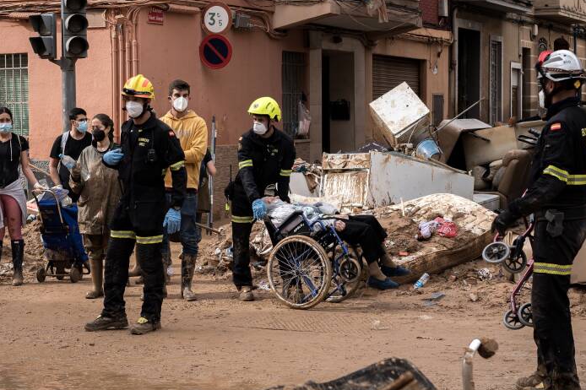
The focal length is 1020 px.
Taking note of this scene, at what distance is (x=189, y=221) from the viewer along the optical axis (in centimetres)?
974

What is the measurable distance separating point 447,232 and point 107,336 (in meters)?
4.27

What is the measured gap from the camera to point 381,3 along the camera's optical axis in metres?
19.5

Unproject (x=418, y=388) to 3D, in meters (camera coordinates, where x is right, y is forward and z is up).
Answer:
(0.46, 3.74, -0.71)

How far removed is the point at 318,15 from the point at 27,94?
17.2 feet

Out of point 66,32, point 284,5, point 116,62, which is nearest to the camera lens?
point 66,32

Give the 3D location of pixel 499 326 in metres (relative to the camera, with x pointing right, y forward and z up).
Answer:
(1.72, 8.49, -1.09)

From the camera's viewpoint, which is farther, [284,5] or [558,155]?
[284,5]

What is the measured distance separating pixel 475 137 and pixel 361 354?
35.2 feet

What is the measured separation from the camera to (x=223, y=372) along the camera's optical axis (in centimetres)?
686

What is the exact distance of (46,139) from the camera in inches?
619

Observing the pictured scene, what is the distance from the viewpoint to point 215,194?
16629mm

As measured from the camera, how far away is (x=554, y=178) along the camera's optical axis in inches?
234

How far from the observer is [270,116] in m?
9.57

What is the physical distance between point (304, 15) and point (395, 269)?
29.3ft

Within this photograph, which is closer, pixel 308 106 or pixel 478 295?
pixel 478 295

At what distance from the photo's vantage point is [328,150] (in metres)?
21.4

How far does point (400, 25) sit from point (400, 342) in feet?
45.6

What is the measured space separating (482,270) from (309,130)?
30.4ft

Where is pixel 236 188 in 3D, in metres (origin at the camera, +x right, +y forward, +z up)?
(-0.54, 9.82, 0.06)

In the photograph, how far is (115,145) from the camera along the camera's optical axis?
9.66 metres

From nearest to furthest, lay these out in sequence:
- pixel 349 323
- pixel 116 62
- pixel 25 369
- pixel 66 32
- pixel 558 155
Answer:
pixel 558 155 < pixel 25 369 < pixel 349 323 < pixel 66 32 < pixel 116 62

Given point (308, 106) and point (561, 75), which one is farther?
point (308, 106)
